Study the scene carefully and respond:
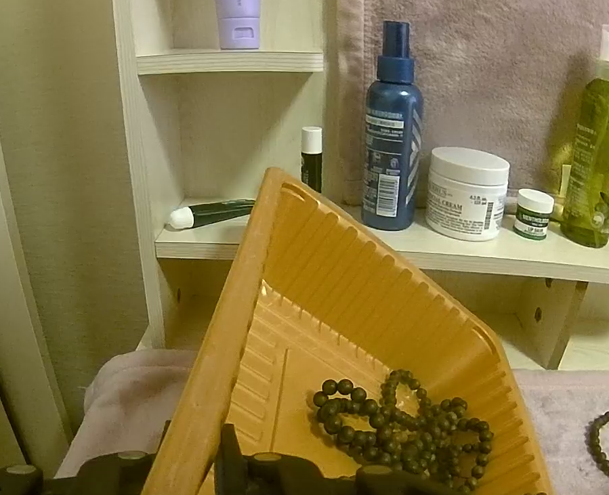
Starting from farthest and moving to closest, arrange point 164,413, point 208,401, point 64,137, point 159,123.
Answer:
point 64,137
point 159,123
point 164,413
point 208,401

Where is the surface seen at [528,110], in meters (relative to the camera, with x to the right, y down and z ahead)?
(0.190, -0.116, 0.386)

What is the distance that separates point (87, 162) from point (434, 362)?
33.2cm

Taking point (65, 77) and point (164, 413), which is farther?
point (65, 77)

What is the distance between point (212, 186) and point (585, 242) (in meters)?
0.324

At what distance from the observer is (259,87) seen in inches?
15.58

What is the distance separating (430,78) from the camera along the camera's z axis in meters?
0.377

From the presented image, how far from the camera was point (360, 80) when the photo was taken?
0.378 meters

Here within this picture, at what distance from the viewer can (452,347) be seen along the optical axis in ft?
1.168

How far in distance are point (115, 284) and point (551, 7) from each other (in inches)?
18.73

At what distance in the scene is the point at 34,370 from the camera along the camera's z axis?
1.544ft

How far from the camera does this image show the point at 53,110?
0.394 m

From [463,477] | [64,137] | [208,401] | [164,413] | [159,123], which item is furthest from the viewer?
[64,137]

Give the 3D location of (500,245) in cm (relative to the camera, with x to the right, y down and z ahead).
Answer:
(15.2, -0.5, 37.2)

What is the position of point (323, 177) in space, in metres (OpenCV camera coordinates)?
(0.016, -0.057, 0.414)

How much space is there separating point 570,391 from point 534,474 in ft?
0.492

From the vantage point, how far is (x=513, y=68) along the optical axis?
0.372 meters

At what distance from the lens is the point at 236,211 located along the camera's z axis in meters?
0.387

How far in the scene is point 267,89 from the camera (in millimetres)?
397

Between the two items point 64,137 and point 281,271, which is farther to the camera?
point 64,137

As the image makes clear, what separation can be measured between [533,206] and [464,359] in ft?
0.444

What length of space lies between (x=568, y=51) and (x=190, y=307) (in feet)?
1.272

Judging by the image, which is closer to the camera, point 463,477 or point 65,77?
point 463,477
